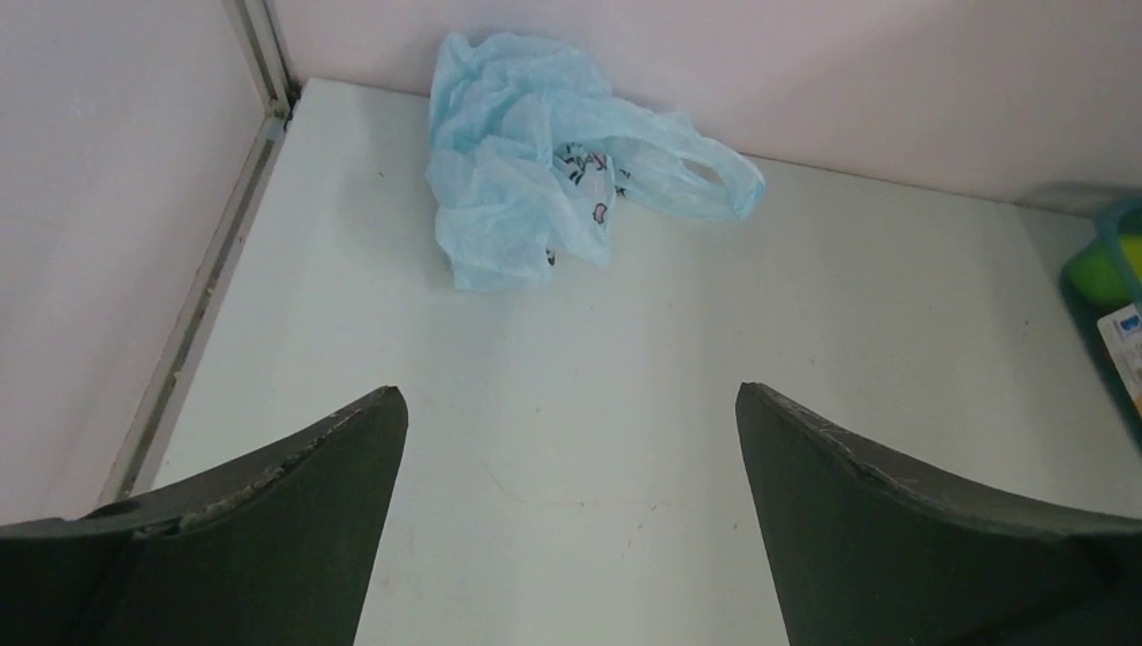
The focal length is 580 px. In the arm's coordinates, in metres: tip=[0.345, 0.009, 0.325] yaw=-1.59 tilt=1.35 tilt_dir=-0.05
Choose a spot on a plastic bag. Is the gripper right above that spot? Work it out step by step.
Plastic bag: at (544, 147)
Where the gripper would land: (502, 545)
Offset right in the image ≈ 0.011 m
Offset up in the image ≈ 0.288 m
Image right, in the arm's axes = (cos(yaw), sin(yaw)) = (cos(-1.59), sin(-1.59)) = (-0.019, -1.000)
Image up, in the arm's axes = (-sin(yaw), cos(yaw)) = (1.000, -0.019)
Move = offset right * image right + offset up * image up = 0.011 * (-0.019, -1.000) + 0.288 * (1.000, -0.019) = (0.288, -0.016) m
Target = tip + move = (0.345, 0.009) + (0.288, -0.016) = (0.633, -0.007) m
Distance to move = sqrt(0.288^2 + (-0.016)^2) = 0.288 m
Lined up (within 0.02 m)? 0.288 >= 0.02, so no
